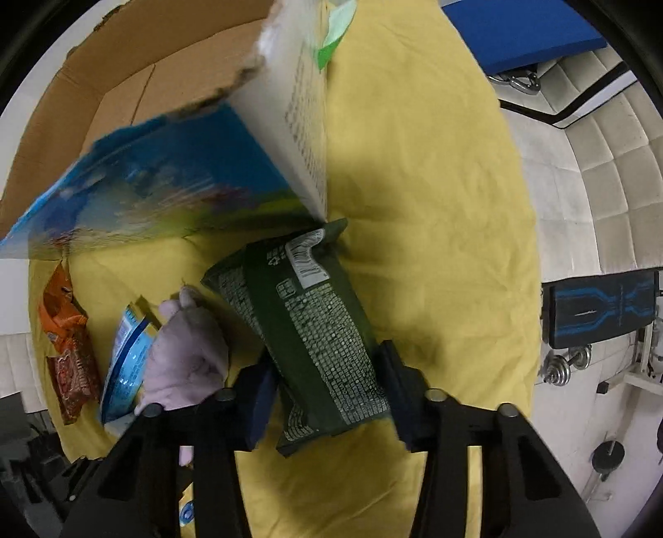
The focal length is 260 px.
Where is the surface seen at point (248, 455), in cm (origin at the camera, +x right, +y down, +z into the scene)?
(-5.6, 11.9, 13.6)

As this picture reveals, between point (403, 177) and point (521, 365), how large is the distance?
13.7cm

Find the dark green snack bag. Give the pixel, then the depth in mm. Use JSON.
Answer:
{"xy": [308, 331], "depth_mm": 103}

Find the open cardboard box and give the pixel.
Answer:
(165,137)

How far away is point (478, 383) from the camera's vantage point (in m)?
0.122

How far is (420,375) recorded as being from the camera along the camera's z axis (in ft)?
0.288

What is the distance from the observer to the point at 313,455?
132mm

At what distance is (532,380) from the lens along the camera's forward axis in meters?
0.119

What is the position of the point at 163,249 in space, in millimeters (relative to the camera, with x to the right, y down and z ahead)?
(-116, -21, 150)

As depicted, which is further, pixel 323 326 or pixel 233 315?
pixel 233 315

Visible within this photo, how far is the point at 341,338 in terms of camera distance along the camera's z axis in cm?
10.4

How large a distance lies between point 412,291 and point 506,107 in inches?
24.95

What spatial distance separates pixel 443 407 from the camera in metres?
0.068

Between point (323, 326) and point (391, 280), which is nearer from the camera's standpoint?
point (323, 326)

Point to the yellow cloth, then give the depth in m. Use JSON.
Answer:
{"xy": [414, 206], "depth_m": 0.135}

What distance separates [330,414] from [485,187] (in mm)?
154

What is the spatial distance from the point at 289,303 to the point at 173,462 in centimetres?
7.7

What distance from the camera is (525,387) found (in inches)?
4.67

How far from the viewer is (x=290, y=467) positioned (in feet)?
0.437
